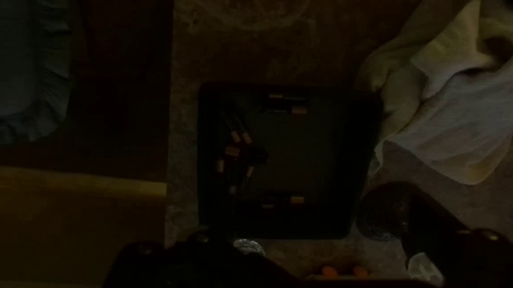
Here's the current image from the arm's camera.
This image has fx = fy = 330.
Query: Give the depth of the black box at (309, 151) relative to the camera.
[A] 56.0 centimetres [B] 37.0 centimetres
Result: B
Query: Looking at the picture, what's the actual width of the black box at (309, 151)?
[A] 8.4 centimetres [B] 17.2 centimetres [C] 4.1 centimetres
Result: B
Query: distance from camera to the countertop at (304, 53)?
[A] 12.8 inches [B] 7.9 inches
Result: A
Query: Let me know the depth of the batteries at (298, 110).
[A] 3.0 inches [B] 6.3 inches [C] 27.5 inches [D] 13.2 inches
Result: D
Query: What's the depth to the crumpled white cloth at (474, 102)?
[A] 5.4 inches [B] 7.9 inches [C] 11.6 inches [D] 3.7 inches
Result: C
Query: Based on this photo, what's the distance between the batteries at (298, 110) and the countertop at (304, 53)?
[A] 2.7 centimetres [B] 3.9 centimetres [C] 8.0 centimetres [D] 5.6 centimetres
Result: D
